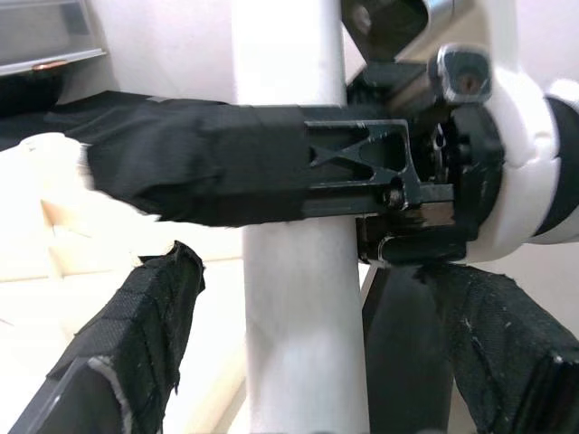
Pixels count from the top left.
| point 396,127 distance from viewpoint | 8.9 centimeters |
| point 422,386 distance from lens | 22.8 centimeters |
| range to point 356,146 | 8.6 centimeters |
